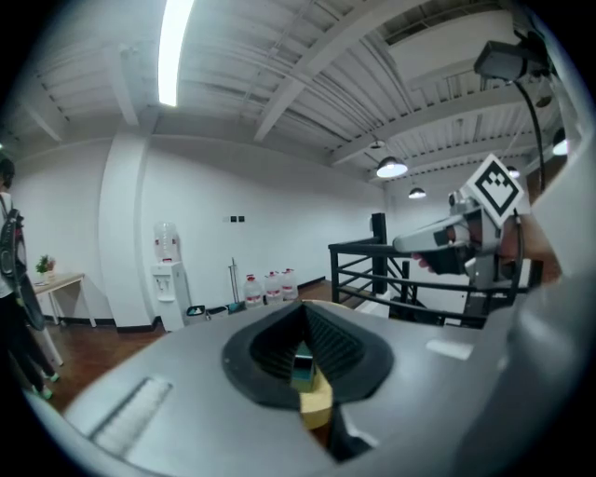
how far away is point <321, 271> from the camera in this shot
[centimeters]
Roughly 281.8 centimeters.

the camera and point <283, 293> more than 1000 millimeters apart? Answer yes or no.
Yes.

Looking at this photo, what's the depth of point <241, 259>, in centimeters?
Roughly 190.4 centimeters.

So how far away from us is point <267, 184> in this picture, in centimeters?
Roughly 214.6 centimeters.

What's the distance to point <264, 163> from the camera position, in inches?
Roughly 82.5 inches.

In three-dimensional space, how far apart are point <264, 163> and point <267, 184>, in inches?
Roughly 14.5 inches.

